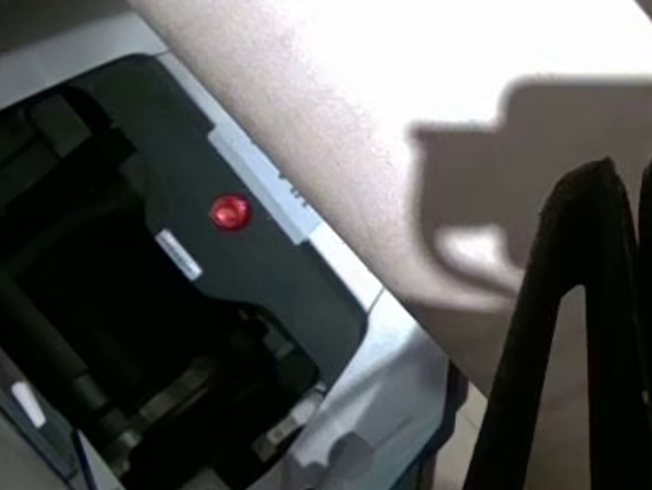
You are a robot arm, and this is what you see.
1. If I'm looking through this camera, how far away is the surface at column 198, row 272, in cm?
86.1
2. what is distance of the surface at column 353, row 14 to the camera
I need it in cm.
28.0
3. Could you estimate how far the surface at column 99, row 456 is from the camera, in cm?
52.2
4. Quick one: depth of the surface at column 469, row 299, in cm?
28.6
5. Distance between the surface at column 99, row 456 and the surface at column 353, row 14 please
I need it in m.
0.305
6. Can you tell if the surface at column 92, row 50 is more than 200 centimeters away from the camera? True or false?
False.
